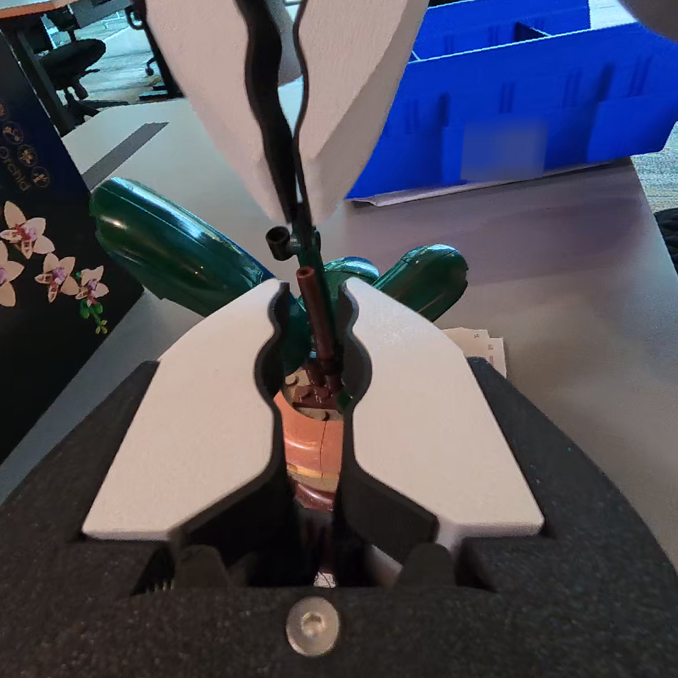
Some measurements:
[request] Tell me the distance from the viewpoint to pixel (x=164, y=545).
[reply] 6.3 cm, roughly.
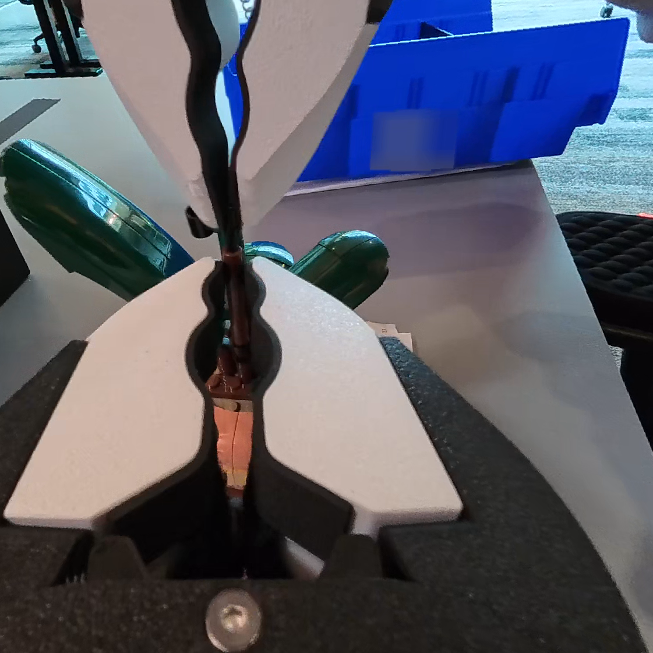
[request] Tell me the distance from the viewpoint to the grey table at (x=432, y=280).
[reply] 32.6 cm, roughly.
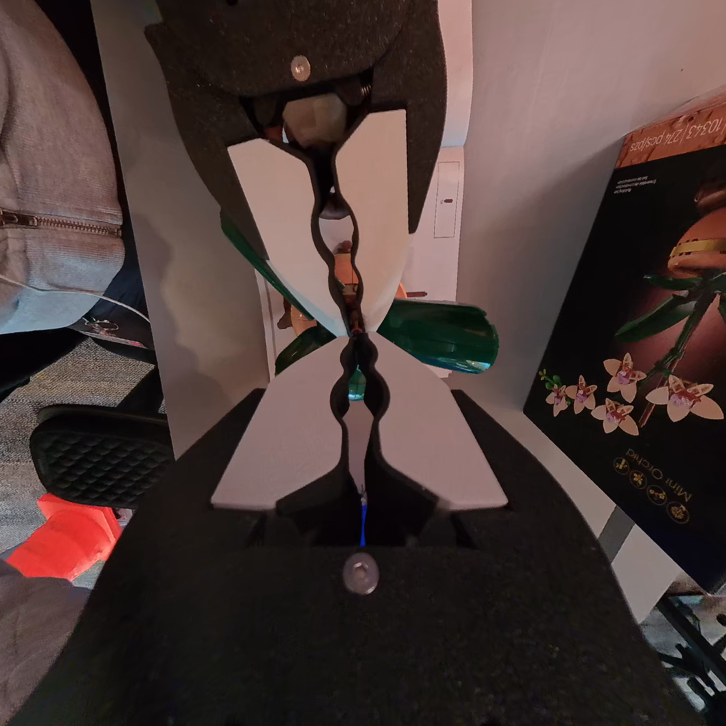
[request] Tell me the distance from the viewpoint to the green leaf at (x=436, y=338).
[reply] 14.1 cm, roughly.
